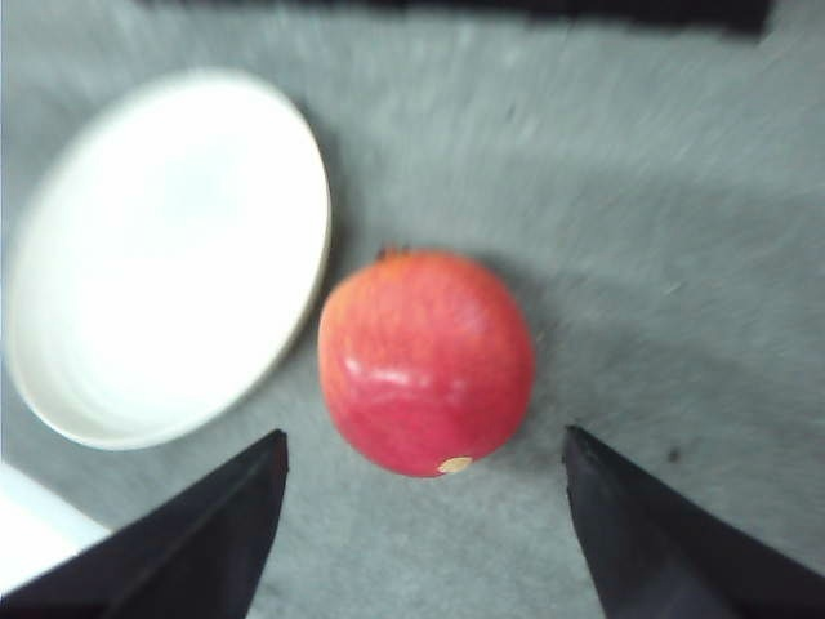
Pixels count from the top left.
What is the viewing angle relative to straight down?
27°
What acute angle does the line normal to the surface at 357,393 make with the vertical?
32°
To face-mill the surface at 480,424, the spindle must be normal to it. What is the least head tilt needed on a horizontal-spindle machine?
23°
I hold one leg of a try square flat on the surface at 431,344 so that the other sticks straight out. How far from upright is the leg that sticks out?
23°
